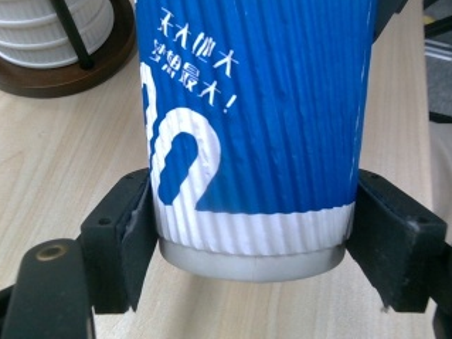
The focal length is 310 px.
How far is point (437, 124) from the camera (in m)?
0.301
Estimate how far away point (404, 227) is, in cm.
6.5
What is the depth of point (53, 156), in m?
0.169
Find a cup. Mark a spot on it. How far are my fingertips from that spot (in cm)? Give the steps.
Where the fingertips would meet: pixel (247, 186), depth ≈ 11.2 cm
Cup: pixel (252, 105), depth ≈ 5.9 cm
Ahead = object depth − fingertip depth = 5.9 − 11.2 = -5.3 cm
Right of the fingertips ≈ -0.4 cm
Down from the fingertips ≈ -1.9 cm
Total distance = √(ahead² + right² + down²) = √((-5.3)² + (-0.4)² + (-1.9)²) = 5.6 cm
